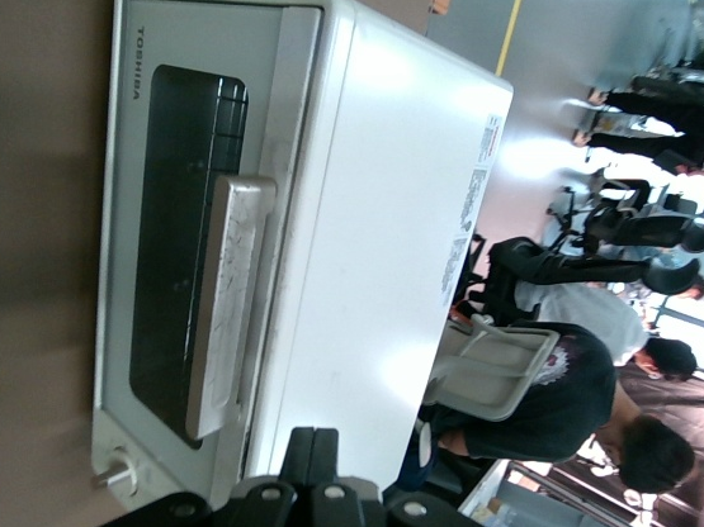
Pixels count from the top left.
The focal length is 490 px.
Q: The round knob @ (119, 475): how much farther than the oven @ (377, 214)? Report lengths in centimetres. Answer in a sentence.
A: How much farther the round knob @ (119, 475) is than the oven @ (377, 214) from the camera: 7 cm.
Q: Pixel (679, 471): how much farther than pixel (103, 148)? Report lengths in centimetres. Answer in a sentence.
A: How much farther pixel (679, 471) is than pixel (103, 148) from the camera: 99 cm.
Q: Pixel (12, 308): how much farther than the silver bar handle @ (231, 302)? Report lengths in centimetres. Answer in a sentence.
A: How much farther pixel (12, 308) is than the silver bar handle @ (231, 302) from the camera: 11 cm.
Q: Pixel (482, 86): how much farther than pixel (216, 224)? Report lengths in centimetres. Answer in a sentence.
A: How much farther pixel (482, 86) is than pixel (216, 224) from the camera: 10 cm.
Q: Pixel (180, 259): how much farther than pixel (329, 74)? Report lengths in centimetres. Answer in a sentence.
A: How much farther pixel (180, 259) is than pixel (329, 74) from the camera: 9 cm.
